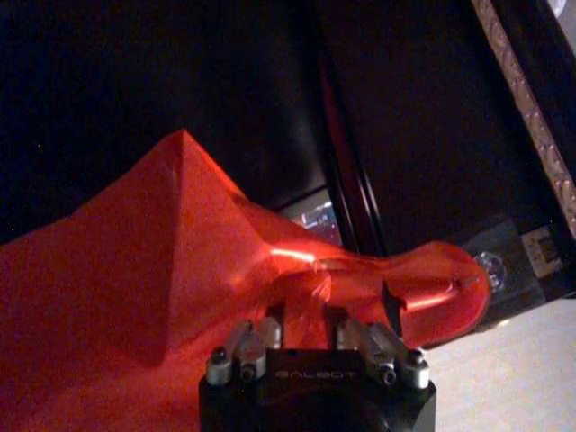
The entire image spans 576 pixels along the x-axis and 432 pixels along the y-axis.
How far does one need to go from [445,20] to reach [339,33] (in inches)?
5.23

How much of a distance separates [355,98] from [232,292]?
0.256 meters

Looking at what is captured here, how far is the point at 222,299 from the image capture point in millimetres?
188

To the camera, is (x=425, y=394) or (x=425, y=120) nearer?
(x=425, y=394)

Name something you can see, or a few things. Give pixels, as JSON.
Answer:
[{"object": "bag", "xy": [108, 289]}]

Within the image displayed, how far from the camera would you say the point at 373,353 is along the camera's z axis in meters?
0.130

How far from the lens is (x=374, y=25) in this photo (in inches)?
14.92

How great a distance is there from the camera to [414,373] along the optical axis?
0.121 meters

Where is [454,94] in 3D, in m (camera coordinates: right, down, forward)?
(0.197, -0.113, 0.353)

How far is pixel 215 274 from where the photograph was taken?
189 millimetres

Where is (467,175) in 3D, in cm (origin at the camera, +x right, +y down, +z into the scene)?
(20.2, -3.8, 33.6)

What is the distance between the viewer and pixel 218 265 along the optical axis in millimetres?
189

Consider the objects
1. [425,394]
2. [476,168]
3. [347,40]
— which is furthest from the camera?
[347,40]

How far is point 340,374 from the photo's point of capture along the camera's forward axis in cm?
12.6

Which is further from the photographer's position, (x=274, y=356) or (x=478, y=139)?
(x=478, y=139)

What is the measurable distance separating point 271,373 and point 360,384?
38mm

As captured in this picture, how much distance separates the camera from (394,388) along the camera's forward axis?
12.1cm

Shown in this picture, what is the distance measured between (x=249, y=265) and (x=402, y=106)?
0.262 m
